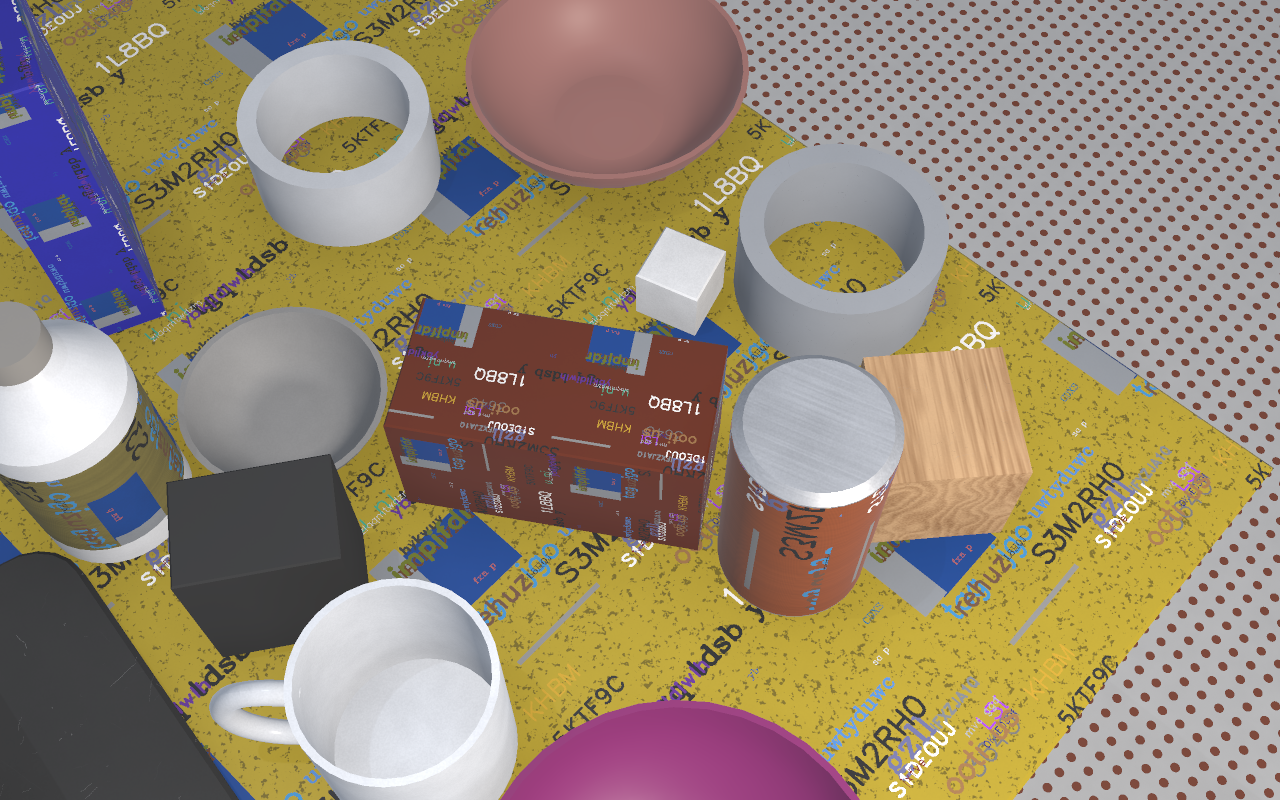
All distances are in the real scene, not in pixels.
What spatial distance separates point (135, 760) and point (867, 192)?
1.397 ft

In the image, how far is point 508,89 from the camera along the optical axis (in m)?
0.77

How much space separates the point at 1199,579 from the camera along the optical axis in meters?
1.65

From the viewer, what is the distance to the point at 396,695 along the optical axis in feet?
2.02

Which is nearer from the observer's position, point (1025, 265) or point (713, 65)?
point (713, 65)

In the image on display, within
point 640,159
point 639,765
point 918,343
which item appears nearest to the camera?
point 639,765

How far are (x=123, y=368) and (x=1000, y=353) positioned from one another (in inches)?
14.60

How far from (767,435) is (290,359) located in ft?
0.87

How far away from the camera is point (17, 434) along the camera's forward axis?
0.56 meters

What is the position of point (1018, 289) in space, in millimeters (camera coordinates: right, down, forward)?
(482, -141, 1838)

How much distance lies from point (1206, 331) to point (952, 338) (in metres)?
1.23

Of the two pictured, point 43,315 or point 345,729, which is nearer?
point 345,729

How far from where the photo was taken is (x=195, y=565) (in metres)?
0.56

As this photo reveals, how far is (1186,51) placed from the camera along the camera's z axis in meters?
2.03

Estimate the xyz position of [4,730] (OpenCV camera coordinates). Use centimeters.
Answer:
(-26.6, 13.8, 60.3)

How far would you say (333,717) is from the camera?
60.1 cm

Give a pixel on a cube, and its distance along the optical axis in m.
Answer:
(680, 280), 0.686 m

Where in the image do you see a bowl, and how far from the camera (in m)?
(282,391), 0.689 m

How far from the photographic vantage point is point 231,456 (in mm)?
665
